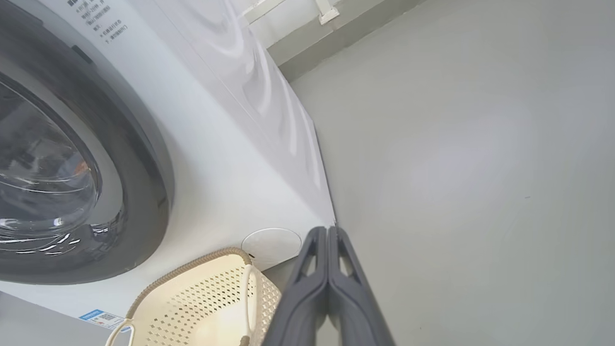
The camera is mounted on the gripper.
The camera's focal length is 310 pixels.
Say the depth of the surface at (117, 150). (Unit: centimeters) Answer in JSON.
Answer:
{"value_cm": 35.8}
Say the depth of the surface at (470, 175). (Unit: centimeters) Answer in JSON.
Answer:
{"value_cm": 54.6}
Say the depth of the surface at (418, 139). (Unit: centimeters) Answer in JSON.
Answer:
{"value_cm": 67.4}
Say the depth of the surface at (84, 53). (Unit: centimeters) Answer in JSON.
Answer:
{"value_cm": 33.8}
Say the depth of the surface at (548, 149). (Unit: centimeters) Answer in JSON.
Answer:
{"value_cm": 50.4}
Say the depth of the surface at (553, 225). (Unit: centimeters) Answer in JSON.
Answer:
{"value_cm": 42.0}
